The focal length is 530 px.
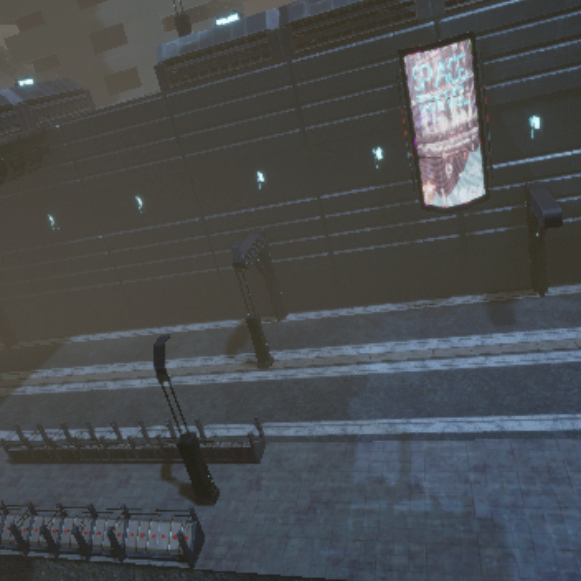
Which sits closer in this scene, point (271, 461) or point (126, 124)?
point (271, 461)

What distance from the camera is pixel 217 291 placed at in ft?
92.3

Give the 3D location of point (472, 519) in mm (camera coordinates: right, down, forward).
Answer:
(4756, 6015, 14506)

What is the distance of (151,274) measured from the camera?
2828 cm

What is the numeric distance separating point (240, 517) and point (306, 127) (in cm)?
1586

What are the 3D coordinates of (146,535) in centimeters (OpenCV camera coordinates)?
(-433, 724, 1560)

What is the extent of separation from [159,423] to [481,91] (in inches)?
728

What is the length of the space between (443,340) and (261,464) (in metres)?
9.28

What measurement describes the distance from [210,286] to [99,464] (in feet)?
36.4

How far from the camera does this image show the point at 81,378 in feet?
86.5

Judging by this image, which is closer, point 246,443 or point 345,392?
point 246,443

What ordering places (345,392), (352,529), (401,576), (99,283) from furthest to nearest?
(99,283), (345,392), (352,529), (401,576)

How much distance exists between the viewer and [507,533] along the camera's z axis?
13.9m

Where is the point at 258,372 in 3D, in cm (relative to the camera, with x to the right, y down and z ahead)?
(-150, 357, 2336)

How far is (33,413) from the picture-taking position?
959 inches

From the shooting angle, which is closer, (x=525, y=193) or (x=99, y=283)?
(x=525, y=193)

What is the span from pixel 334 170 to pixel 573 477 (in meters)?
14.9

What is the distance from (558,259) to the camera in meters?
23.8

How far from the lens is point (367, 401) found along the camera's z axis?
781 inches

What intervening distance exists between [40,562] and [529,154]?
2325cm

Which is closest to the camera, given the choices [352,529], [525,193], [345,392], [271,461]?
[352,529]

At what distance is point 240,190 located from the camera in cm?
2527

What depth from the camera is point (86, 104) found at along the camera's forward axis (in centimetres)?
2865
